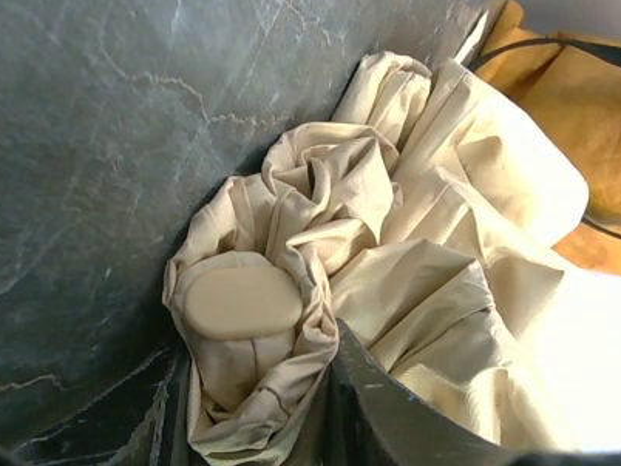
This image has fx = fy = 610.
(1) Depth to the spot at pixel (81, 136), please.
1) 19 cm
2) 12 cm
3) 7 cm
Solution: 3
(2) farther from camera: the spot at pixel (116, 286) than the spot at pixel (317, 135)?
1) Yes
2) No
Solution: 2
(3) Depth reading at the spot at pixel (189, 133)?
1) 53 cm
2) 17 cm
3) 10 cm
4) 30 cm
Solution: 3
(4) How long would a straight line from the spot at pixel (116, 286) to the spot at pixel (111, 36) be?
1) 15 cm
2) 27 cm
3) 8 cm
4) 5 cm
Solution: 4
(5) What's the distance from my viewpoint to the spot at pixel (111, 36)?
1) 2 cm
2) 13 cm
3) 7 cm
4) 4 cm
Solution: 3
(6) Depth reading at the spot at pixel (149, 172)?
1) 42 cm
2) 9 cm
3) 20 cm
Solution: 2
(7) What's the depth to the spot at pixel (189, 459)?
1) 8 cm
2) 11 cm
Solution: 2
